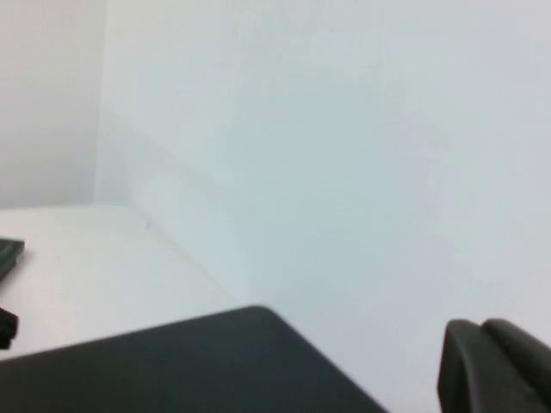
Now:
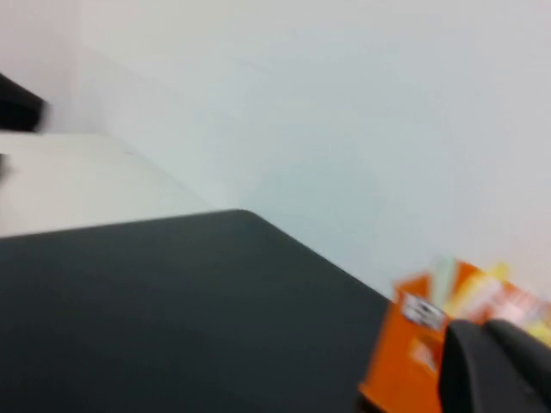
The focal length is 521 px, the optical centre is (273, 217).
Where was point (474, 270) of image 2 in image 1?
out of view
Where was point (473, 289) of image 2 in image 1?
out of view
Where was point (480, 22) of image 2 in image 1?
[512, 165]
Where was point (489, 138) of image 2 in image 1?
[525, 289]
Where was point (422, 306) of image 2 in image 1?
out of view
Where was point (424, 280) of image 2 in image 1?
out of view
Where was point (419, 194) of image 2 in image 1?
hidden
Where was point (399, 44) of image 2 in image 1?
[424, 175]
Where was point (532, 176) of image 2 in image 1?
out of view
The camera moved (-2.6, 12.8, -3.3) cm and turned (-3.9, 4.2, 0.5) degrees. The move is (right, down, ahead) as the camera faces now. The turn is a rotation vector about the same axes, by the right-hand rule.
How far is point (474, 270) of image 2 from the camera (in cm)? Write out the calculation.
Match in image 1: out of view, so can't triangulate
Depth ≈ 56.9 cm
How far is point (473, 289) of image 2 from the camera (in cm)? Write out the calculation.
Match in image 1: out of view, so can't triangulate
Depth ≈ 49.2 cm
